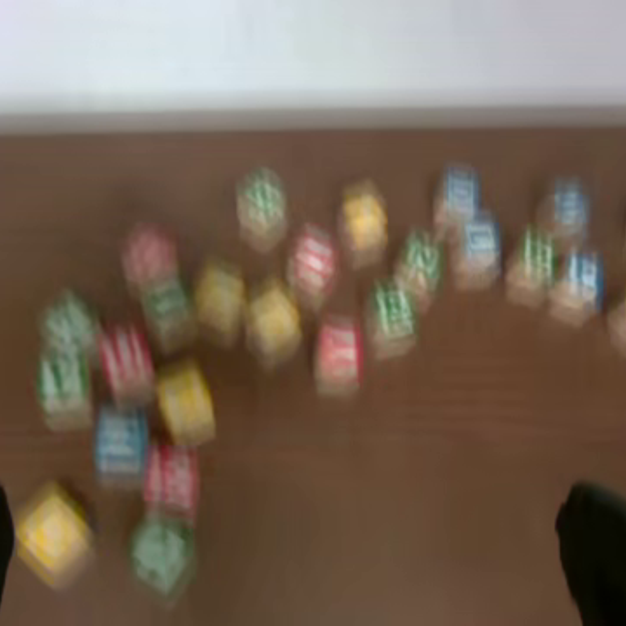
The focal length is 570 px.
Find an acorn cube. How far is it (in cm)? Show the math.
Location: (263, 211)
Opposite edges: (237, 210), (286, 210)
Apparent size = 286 - 237 = 49 px
Real size ≈ 4.0 cm
Distance = focal length × real size / apparent size = 570 × 4.0 / 49 = 46.5 cm
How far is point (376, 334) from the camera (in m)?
0.435
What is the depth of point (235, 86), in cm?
53.0
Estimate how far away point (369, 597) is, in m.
0.359
